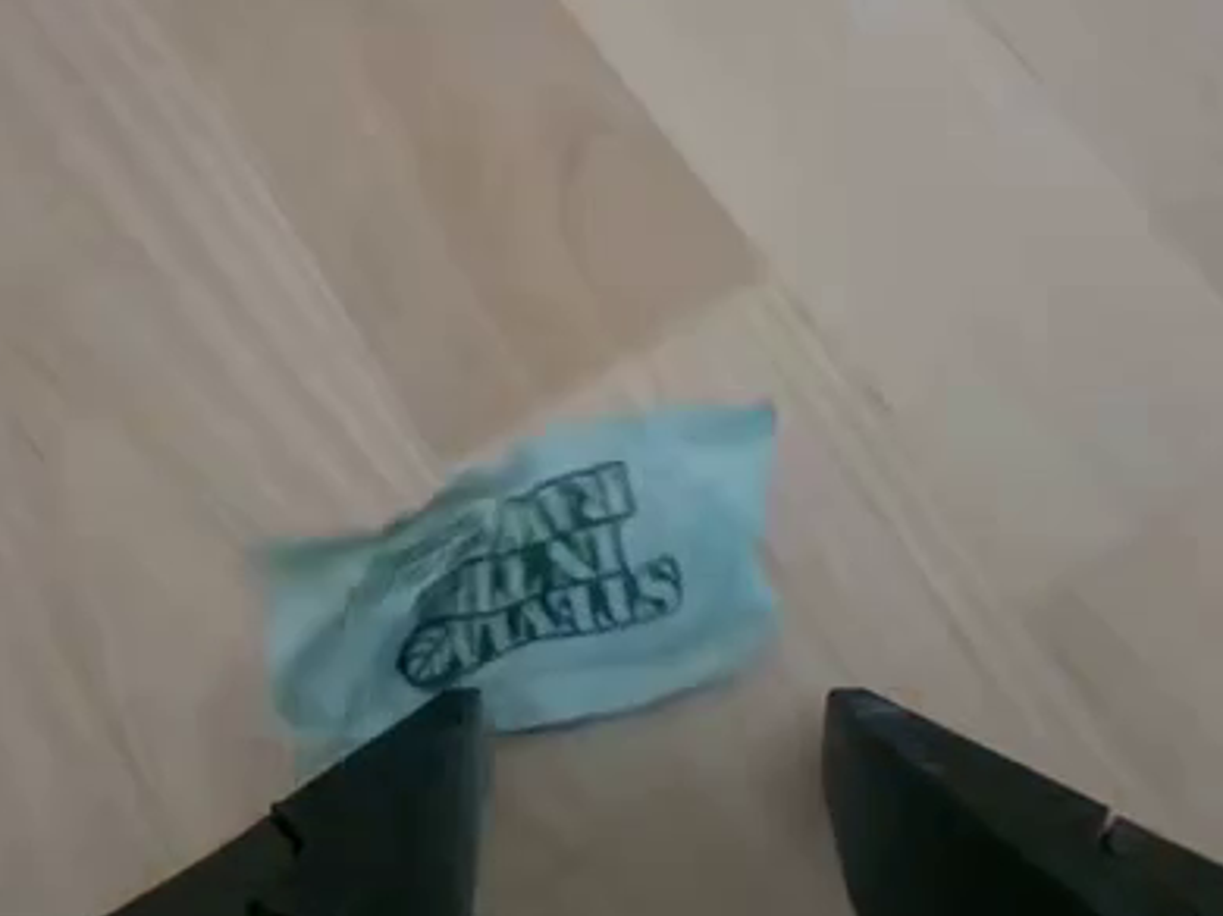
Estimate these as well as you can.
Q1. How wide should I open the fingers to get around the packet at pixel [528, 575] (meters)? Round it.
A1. 0.03 meters.

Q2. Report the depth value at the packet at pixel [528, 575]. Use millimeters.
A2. 116 millimeters.

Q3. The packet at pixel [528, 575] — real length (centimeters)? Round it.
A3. 6 centimeters.

